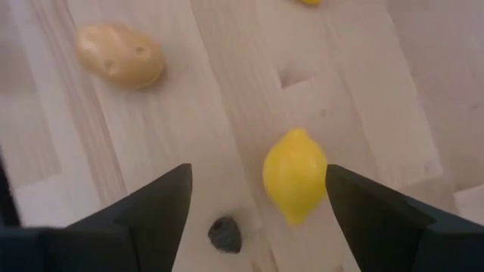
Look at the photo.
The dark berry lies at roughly 6.7 inches from the camera.
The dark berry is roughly 1.0 inches across.
